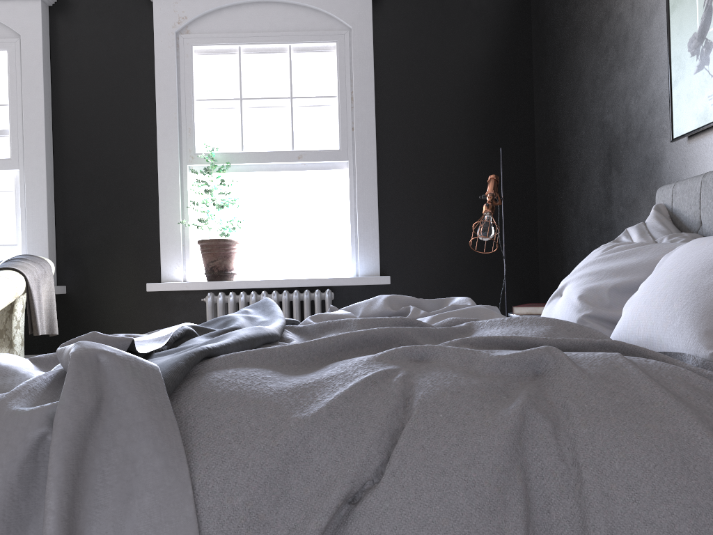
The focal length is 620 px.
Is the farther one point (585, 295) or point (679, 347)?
point (585, 295)

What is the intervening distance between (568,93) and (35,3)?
4.40 meters

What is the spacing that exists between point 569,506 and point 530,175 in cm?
455

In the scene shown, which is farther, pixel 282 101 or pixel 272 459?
pixel 282 101

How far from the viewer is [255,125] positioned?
5254 millimetres

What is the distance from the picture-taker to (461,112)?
5364mm

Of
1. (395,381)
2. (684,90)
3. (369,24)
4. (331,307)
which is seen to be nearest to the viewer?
(395,381)

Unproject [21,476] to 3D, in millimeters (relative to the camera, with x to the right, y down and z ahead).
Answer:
(-591, 347, 1088)

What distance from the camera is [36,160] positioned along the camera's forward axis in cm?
517

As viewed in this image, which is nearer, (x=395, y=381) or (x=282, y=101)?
(x=395, y=381)

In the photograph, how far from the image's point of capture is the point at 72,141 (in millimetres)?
5313

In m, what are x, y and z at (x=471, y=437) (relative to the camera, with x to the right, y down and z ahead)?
(0.23, 0.31, 1.22)

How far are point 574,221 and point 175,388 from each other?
12.5 ft

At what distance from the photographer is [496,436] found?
3.98 feet

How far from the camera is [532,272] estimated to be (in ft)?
17.6

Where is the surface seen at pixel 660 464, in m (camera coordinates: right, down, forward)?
(0.56, 0.34, 1.15)

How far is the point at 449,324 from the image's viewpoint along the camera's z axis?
2.14 meters

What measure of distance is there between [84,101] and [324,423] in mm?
5010

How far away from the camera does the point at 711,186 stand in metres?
2.54

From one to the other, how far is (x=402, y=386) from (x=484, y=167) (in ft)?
14.1

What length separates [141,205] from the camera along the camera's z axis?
532 centimetres

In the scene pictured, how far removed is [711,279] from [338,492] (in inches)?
45.2

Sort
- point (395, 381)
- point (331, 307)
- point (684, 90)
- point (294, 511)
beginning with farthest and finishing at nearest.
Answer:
point (684, 90) > point (331, 307) > point (395, 381) > point (294, 511)
